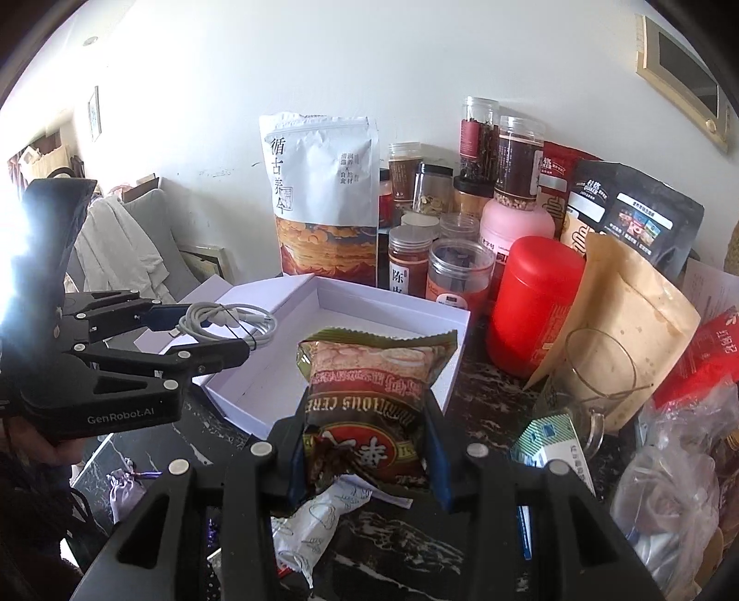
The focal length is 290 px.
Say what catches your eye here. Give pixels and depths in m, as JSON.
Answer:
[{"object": "cereal packet", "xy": [369, 383], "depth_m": 0.101}]

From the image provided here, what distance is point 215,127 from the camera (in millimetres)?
587

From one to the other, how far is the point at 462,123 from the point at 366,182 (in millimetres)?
204

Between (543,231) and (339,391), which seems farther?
(543,231)

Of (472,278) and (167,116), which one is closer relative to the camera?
(472,278)

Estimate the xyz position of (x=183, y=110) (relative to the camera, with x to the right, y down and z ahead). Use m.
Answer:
(-0.596, -0.677, 0.584)

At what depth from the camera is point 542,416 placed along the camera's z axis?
240 millimetres

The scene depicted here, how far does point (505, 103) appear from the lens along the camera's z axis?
31.7cm

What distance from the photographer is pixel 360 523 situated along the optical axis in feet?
0.677

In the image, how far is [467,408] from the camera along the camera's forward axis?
0.297 meters

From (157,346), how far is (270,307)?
25.1 cm

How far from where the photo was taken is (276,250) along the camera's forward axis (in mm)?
759

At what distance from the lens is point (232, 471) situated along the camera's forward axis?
0.207 ft

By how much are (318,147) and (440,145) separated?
0.232 meters

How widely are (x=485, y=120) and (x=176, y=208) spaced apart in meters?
1.092

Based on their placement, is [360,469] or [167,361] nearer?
[360,469]

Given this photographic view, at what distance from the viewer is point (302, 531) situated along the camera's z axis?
165mm

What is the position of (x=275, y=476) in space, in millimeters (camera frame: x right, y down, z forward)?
(-26, 44, 68)
